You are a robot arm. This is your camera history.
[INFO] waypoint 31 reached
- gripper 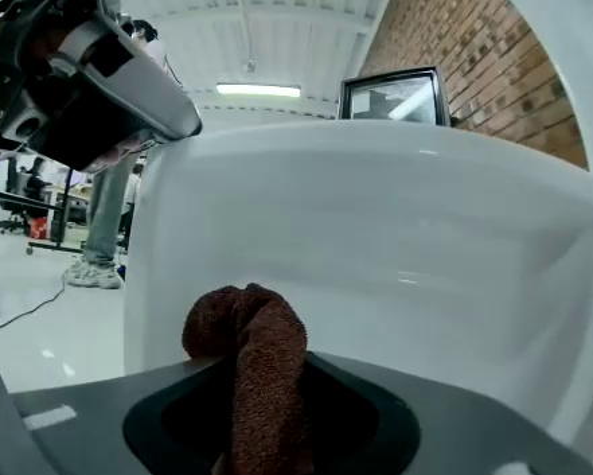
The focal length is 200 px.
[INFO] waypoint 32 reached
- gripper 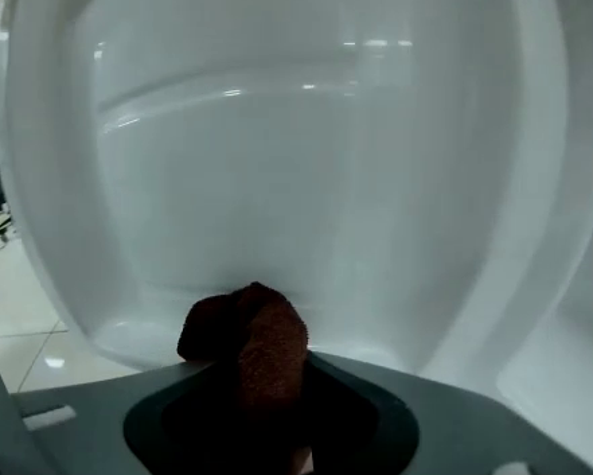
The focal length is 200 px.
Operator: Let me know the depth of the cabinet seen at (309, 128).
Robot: roughly 0.087 m
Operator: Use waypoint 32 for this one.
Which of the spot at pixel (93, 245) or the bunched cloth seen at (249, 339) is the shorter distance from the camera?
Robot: the bunched cloth seen at (249, 339)
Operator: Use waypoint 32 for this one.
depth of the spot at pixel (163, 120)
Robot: roughly 0.084 m
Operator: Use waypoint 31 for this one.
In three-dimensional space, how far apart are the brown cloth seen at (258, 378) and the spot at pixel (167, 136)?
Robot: roughly 0.154 m
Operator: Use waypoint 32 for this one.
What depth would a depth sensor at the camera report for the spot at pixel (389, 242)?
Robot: roughly 0.108 m
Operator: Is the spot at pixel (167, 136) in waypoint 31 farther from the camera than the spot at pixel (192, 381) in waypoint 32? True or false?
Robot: true
